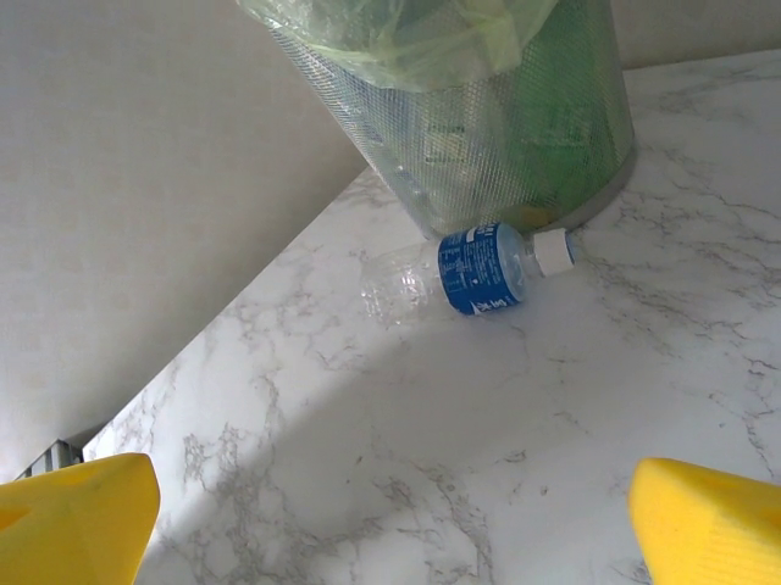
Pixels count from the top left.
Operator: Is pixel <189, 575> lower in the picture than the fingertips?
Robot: Yes
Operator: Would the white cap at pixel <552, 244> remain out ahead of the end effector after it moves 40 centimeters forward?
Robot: No
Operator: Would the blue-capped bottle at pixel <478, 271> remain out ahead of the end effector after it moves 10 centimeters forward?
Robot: Yes
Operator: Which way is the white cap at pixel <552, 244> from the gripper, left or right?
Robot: Right
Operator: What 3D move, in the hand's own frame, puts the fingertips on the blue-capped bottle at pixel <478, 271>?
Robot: Right 59 millimeters / down 52 millimeters / forward 243 millimeters
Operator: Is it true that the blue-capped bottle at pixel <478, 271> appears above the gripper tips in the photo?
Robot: Yes
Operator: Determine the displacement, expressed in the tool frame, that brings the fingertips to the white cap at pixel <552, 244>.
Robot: Right 107 millimeters / down 32 millimeters / forward 244 millimeters
